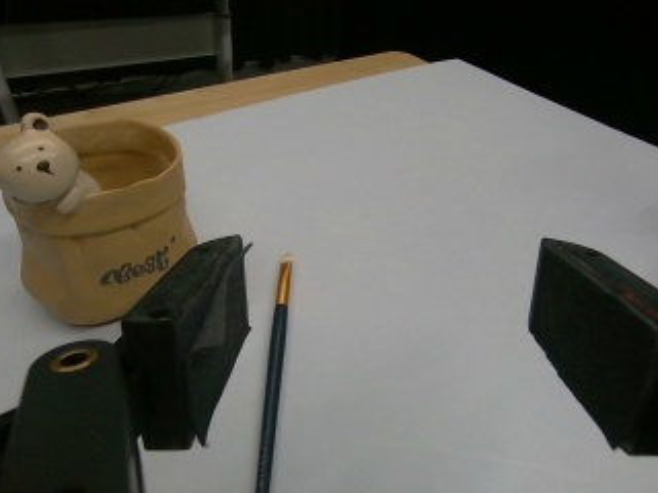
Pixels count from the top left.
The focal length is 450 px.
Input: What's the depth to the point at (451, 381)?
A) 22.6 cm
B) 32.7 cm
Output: A
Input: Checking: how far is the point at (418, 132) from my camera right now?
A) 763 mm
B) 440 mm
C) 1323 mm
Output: B
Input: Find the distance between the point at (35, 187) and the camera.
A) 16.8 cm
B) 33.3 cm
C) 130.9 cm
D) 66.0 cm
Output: A
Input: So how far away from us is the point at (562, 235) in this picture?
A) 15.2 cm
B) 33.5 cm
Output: B
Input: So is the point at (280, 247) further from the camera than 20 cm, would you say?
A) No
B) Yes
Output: B
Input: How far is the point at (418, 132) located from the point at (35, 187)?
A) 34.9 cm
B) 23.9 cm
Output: A
